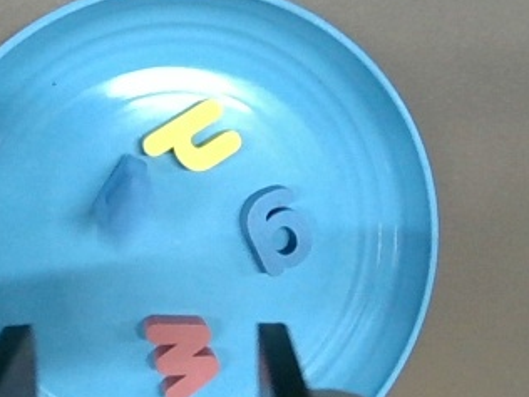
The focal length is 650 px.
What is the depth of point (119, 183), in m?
0.242
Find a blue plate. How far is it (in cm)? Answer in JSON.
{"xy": [7, 242], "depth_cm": 23.8}
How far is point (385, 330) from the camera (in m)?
0.258
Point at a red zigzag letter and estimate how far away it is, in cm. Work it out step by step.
Position in the image: (186, 359)
Endpoints: (157, 362), (208, 347)
Size in the image = √((208 − 157)² + (362 − 347)²) = 53 px
True size ≈ 2.1 cm
Distance from the camera = focal length × true size / size in the image = 650 × 2.1 / 53 = 25.8 cm
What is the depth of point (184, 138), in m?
0.242
